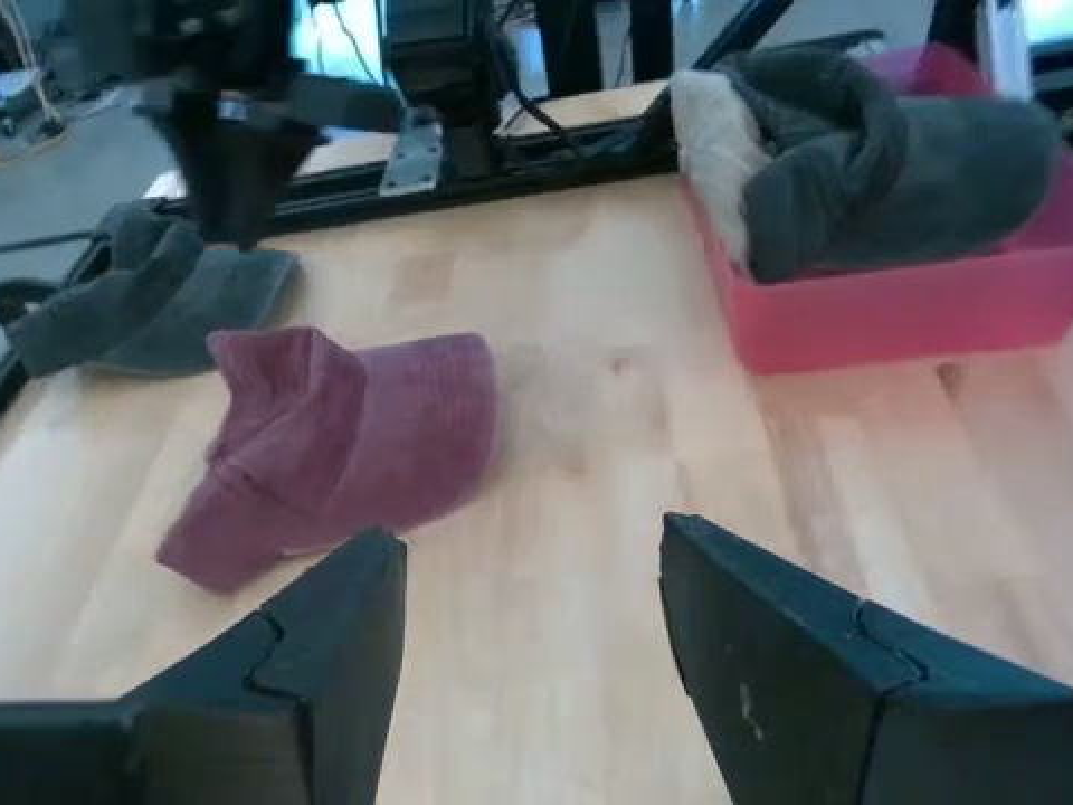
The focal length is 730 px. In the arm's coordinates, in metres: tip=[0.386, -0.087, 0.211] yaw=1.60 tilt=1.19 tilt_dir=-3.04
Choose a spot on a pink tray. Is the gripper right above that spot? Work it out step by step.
Pink tray: at (1002, 300)
Where the gripper would land: below the image
Error right in the image ≈ 0.243 m
Error up in the image ≈ 0.243 m
Image right, in the arm's axes = (cos(yaw), sin(yaw)) = (cos(1.60), sin(1.60)) = (-0.029, 1.000)
Image up, in the arm's axes = (-sin(yaw), cos(yaw)) = (-1.000, -0.029)
Move = error right * image right + error up * image up = 0.243 * (-0.029, 1.000) + 0.243 * (-1.000, -0.029) = (-0.250, 0.236) m
Target = tip + move = (0.386, -0.087) + (-0.250, 0.236) = (0.136, 0.149) m
Length of the move = sqrt((-0.250)^2 + 0.236^2) = 0.344 m
Lined up (within 0.02 m)? 0.344 >= 0.02, so no
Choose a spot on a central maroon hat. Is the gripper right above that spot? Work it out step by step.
Central maroon hat: at (352, 448)
Where the gripper would land: below the image
Error right in the image ≈ -0.101 m
Error up in the image ≈ 0.207 m
Image right, in the arm's axes = (cos(yaw), sin(yaw)) = (cos(1.60), sin(1.60)) = (-0.029, 1.000)
Image up, in the arm's axes = (-sin(yaw), cos(yaw)) = (-1.000, -0.029)
Move = error right * image right + error up * image up = -0.101 * (-0.029, 1.000) + 0.207 * (-1.000, -0.029) = (-0.204, -0.107) m
Target = tip + move = (0.386, -0.087) + (-0.204, -0.107) = (0.182, -0.194) m
Length of the move = sqrt((-0.204)^2 + (-0.107)^2) = 0.230 m
Lined up (within 0.02 m)? 0.230 >= 0.02, so no
